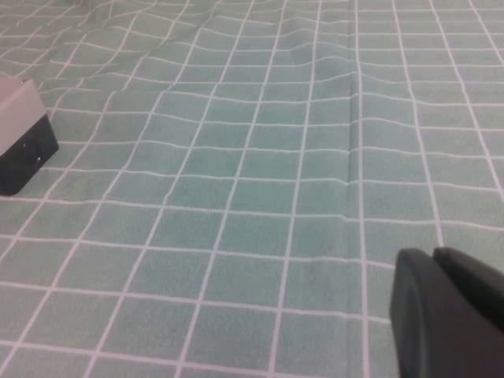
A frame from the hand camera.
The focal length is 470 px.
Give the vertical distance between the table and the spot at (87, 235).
Its height is 0.0 cm.
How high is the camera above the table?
The camera is at 22.9 cm.
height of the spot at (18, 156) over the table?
It's 2.0 cm up.
